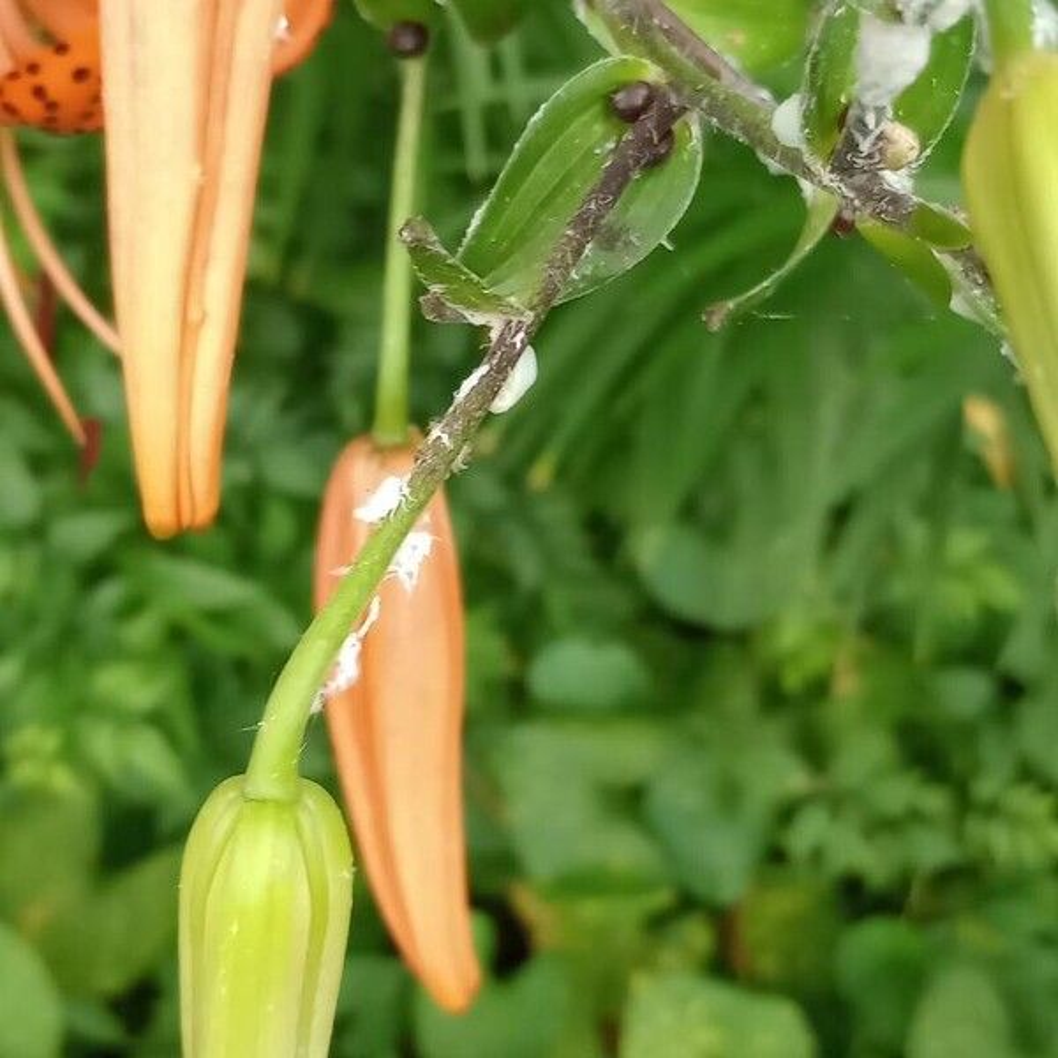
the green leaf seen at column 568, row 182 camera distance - 10 inches
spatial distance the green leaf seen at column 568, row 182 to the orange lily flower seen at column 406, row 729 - 3 inches
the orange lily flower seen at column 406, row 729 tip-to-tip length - 3 inches
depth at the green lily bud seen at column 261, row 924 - 8 inches
